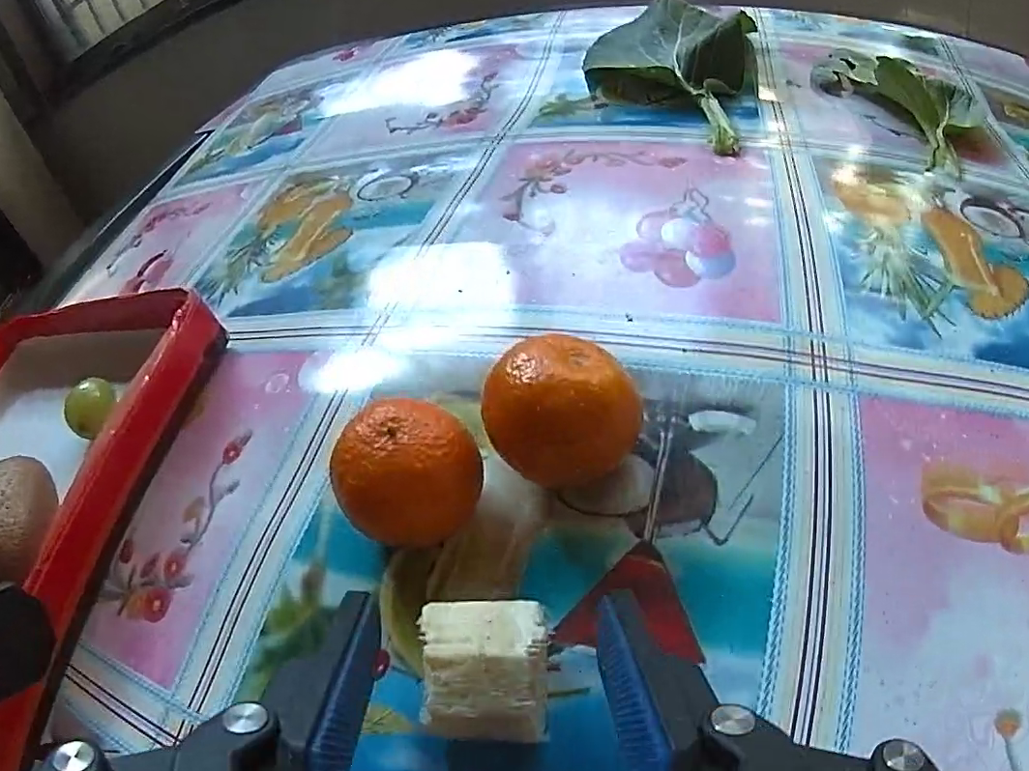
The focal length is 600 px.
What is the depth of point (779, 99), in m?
0.25
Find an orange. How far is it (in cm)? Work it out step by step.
Location: (558, 400)
Edge pixels: (504, 353), (617, 466)
Apparent span = √((617 - 504)² + (466 - 353)²) = 160 px
Real span ≈ 3.6 cm
Distance = focal length × real span / apparent span = 600 × 3.6 / 160 = 13.5 cm
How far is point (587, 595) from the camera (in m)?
0.13
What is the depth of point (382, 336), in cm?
20.1
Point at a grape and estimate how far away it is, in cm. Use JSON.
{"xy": [91, 400], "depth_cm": 19.9}
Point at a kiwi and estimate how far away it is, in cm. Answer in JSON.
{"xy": [5, 517], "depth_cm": 15.1}
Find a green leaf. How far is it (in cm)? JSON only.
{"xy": [676, 50], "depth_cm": 28.6}
